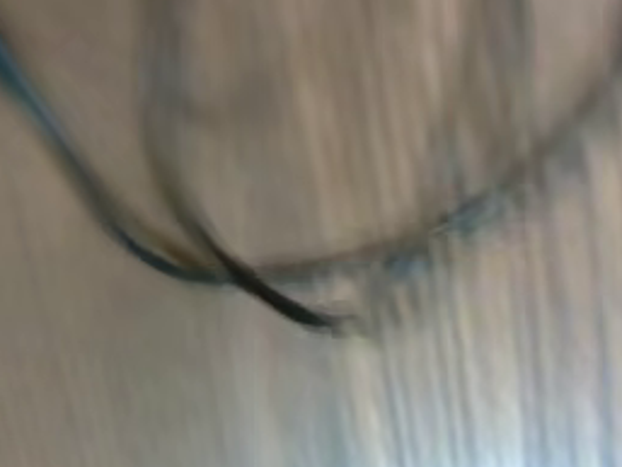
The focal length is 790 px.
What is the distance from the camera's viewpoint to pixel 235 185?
7.40 inches

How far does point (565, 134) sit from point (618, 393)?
60 millimetres

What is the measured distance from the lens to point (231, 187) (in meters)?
0.189

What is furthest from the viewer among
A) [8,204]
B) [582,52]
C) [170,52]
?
[8,204]

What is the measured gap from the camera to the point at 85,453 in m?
0.222

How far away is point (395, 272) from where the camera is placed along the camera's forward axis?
0.599ft

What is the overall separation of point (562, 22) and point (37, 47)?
0.120 m

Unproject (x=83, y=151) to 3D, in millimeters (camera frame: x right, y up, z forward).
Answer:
(-57, 20, 197)

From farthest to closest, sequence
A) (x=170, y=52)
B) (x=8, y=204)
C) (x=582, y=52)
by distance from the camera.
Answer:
(x=8, y=204), (x=170, y=52), (x=582, y=52)

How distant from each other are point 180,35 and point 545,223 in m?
0.092

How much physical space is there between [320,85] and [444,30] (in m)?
0.029

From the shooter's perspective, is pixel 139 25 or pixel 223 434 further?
pixel 223 434

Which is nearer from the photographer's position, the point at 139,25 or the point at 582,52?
the point at 582,52

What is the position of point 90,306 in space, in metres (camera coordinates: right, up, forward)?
(-0.059, -0.020, 0.208)

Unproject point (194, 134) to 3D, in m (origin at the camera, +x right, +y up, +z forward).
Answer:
(-0.028, 0.023, 0.188)

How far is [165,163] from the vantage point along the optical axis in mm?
191

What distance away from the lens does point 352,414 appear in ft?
0.641

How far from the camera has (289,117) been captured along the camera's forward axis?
0.180m

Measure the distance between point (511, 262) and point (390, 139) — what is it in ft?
0.125

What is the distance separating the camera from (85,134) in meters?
0.195

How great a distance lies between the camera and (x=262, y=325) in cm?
19.5

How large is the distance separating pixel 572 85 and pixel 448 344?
63 mm

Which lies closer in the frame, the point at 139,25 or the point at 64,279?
the point at 139,25
